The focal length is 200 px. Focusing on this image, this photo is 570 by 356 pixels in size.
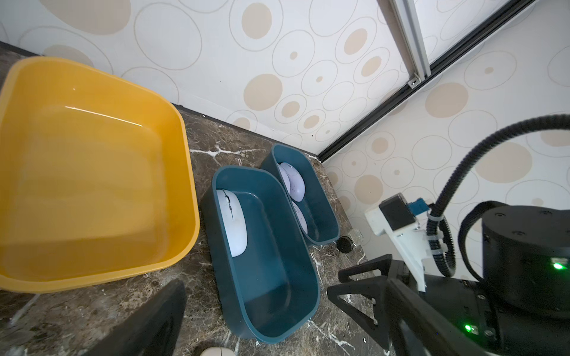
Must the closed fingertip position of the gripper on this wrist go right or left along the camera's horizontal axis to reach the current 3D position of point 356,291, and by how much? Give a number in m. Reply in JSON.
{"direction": "right", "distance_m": 0.085}

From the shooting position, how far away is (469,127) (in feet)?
1.892

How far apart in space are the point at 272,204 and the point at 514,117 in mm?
669

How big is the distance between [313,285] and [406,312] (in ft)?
0.952

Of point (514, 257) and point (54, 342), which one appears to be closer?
point (514, 257)

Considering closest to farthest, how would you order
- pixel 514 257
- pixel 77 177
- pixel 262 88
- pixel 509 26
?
pixel 514 257, pixel 77 177, pixel 262 88, pixel 509 26

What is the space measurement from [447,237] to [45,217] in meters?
0.422

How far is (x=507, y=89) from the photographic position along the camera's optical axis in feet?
1.751

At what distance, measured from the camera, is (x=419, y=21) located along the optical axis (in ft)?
1.594

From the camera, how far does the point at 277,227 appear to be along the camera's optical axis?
15.86 inches

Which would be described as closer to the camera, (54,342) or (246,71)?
(54,342)

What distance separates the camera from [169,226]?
27.3 cm

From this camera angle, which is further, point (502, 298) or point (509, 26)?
point (509, 26)

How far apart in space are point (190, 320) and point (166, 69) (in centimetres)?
40.0

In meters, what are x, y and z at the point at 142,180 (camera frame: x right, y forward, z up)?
(-0.199, 0.285, -0.003)

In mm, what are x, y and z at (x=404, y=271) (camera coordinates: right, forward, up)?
(140, 228, -101)

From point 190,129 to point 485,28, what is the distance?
2.711ft

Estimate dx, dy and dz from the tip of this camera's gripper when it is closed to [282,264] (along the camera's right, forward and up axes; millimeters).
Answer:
(1, 288, -106)

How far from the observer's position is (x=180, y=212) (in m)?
0.266

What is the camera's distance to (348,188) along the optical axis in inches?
31.43

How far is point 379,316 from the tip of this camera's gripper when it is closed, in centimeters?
18.1

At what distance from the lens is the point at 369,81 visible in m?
0.608

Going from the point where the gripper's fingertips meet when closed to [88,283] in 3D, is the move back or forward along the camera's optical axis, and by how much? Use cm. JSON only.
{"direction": "forward", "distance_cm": 5.9}

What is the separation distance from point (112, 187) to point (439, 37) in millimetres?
814

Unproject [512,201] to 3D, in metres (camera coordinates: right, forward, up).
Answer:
(0.591, 0.510, -0.056)

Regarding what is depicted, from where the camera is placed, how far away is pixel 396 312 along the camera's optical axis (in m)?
0.084

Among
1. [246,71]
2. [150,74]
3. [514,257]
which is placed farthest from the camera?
[246,71]
